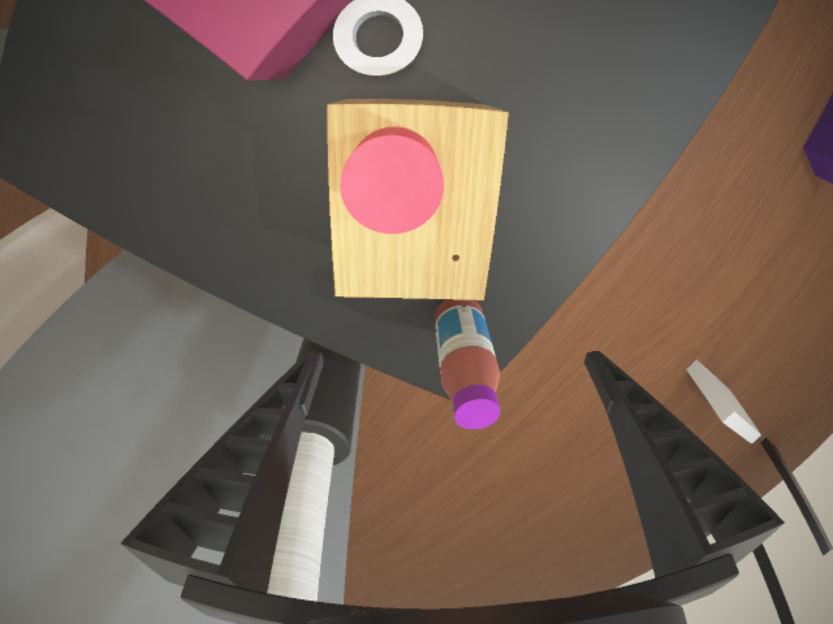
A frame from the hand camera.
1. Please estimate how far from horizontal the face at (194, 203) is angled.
0 deg
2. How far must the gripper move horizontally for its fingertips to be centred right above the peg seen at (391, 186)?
3.8 cm
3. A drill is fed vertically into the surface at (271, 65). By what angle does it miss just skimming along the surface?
0 deg
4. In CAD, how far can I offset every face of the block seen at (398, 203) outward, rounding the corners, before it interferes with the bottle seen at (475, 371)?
3.8 cm
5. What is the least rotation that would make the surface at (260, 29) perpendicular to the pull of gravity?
0 deg
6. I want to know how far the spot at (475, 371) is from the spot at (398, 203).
12.9 cm
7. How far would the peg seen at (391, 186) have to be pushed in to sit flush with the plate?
3.6 cm
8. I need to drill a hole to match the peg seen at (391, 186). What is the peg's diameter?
4.8 cm
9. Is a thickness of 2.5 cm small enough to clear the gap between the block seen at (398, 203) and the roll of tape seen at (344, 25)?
no
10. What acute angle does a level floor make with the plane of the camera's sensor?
34 deg
